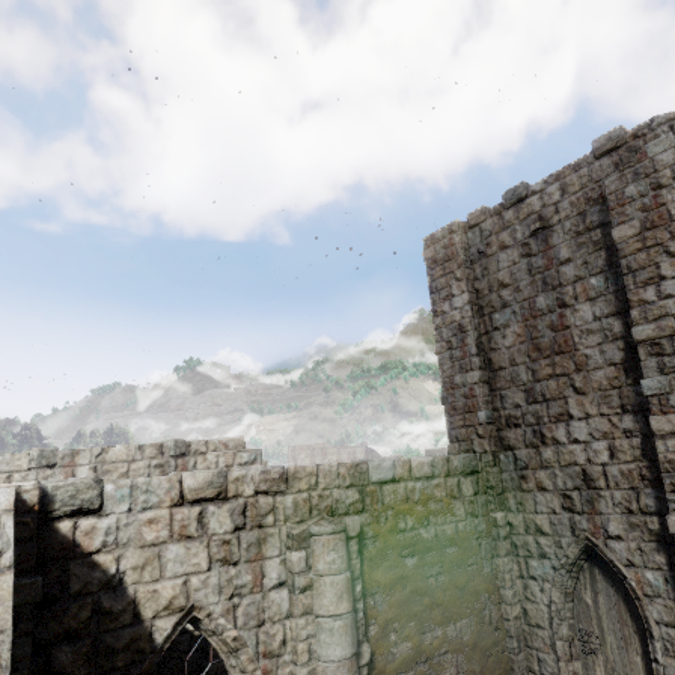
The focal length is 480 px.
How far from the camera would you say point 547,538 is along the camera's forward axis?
985 cm

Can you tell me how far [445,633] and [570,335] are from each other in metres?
6.58

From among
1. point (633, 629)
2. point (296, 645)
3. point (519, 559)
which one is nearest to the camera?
point (296, 645)

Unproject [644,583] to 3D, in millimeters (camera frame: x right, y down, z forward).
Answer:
(5627, 4530, 8153)

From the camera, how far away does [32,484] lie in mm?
6062

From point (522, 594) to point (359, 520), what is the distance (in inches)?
192

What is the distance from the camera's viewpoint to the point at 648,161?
8.53 meters

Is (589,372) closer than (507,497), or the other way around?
(589,372)

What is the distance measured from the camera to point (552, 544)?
9752 millimetres

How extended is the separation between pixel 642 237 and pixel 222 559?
29.7ft

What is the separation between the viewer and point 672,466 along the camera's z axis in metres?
7.67

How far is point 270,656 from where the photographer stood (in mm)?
7225

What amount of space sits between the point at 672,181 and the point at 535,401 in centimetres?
501

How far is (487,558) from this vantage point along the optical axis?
33.9 ft

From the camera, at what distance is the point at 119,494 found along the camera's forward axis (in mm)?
6730

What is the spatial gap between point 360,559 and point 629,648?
5.49 m

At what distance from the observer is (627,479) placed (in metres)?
8.59

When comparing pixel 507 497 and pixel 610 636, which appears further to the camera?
pixel 507 497

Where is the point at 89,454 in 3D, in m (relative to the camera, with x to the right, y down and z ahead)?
(-4.99, 2.40, 10.26)

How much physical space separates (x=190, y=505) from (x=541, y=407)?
7.40 m

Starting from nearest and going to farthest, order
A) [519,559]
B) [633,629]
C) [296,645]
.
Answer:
[296,645]
[633,629]
[519,559]

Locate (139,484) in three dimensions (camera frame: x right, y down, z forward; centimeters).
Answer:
(-271, 205, 690)

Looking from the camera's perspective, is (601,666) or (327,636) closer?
(327,636)
